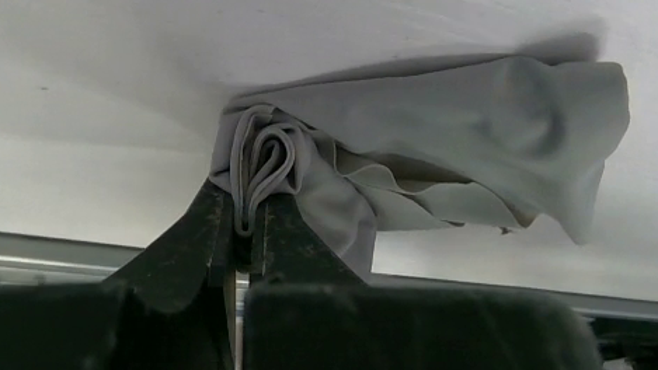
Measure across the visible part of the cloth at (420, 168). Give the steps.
Real size ≈ 9.3 cm
Edges: (230, 194), (619, 141)
Size in the image = √((619 - 230)² + (194 - 141)²) = 393 px
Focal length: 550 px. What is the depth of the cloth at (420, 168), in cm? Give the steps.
Depth = focal length × real size / size in the image = 550 × 9.3 / 393 = 13.0 cm
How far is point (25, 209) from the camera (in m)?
0.197
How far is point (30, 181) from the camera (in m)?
0.176
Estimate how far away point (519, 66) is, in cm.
12.0
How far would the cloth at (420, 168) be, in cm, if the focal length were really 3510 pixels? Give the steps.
Depth = focal length × real size / size in the image = 3510 × 9.3 / 393 = 83.1 cm
